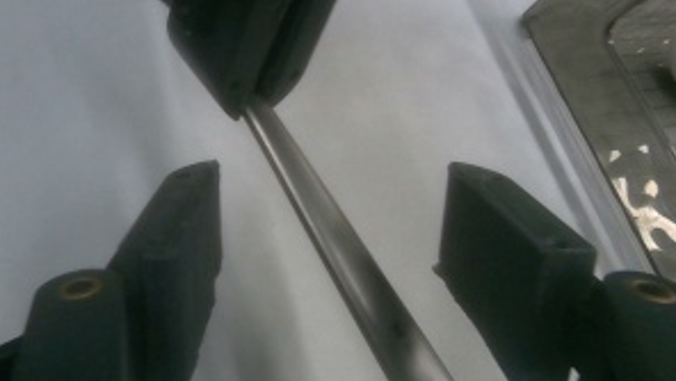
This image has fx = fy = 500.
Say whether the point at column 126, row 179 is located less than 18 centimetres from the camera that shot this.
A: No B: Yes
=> B
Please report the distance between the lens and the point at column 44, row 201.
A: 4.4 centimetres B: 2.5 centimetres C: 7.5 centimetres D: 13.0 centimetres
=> D
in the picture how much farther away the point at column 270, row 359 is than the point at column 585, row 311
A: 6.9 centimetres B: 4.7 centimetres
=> A
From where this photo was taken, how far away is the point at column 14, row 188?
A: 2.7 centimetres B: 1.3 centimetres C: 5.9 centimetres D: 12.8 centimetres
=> D
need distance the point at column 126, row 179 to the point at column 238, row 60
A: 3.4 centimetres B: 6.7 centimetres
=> B
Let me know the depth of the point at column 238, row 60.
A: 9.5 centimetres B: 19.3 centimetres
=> A
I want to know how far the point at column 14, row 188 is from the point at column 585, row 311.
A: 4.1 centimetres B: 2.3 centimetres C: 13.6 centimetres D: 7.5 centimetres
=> C
